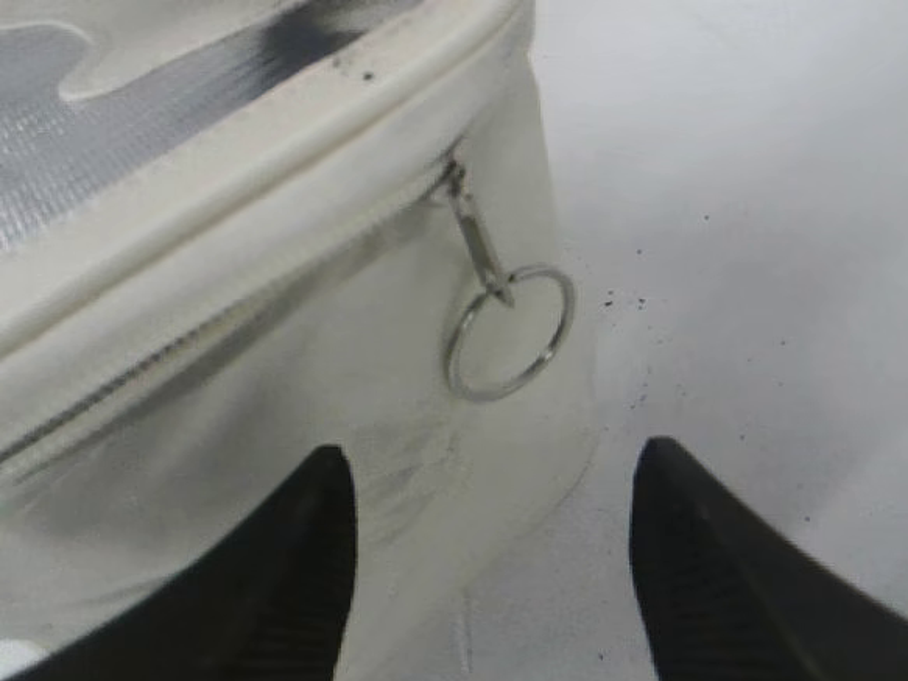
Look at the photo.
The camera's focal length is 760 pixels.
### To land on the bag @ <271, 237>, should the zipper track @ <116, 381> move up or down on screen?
up

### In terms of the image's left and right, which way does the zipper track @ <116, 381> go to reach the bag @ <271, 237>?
right

